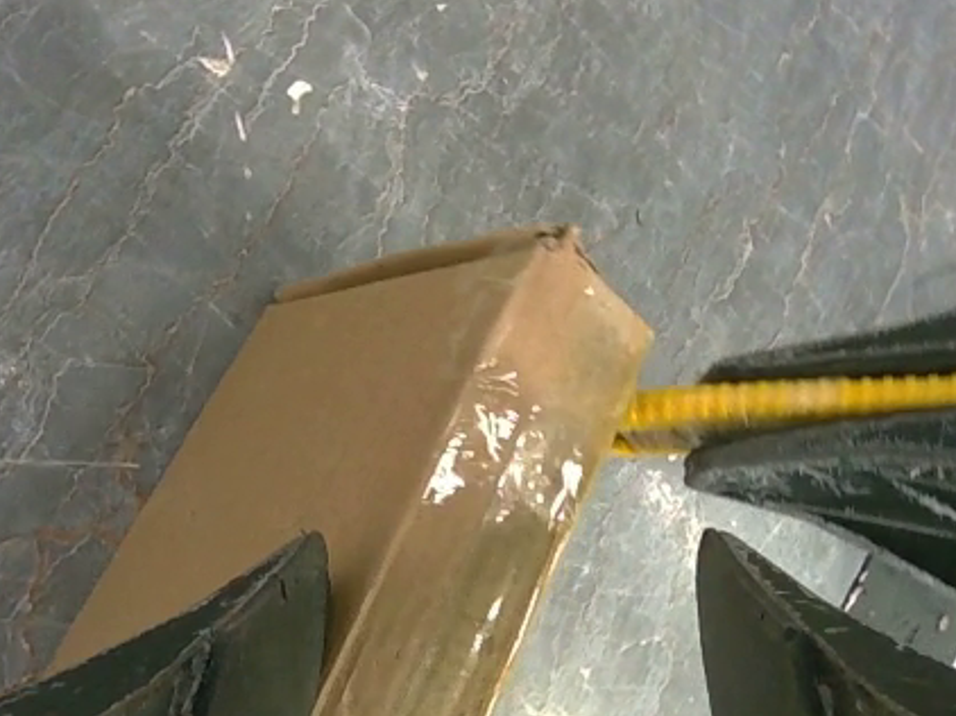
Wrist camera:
fingertips → the box at (422,404) ... 33 mm
